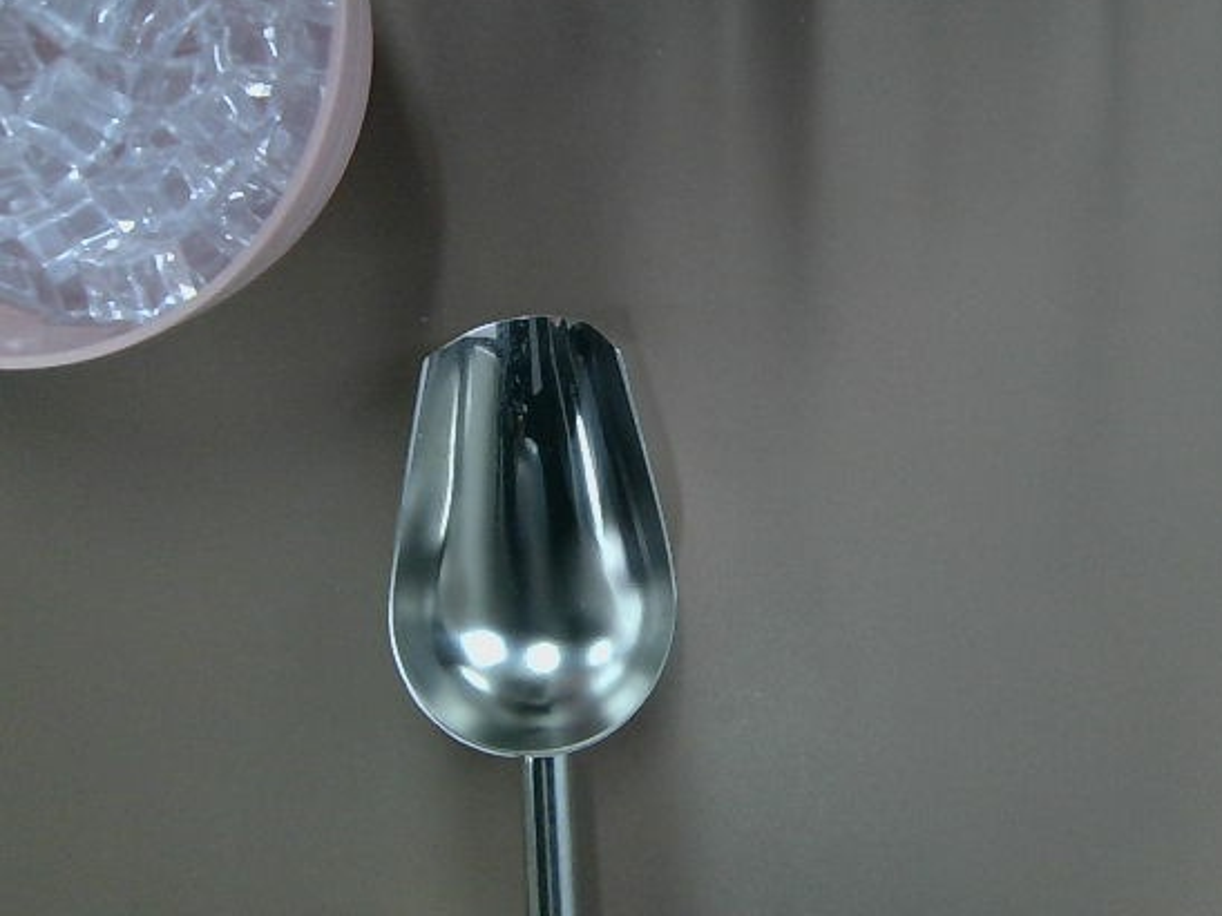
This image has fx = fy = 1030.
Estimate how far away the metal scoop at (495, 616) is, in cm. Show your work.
True span ≈ 9.6 cm
Edge pixels: (389, 616), (673, 616)
Apparent span = 673 - 389 = 284 px
Distance from the camera = focal length · true span / apparent span = 1030 · 9.6 / 284 = 34.8 cm
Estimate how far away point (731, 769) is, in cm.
39.2
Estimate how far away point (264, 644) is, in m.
0.392
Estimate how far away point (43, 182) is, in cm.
31.9
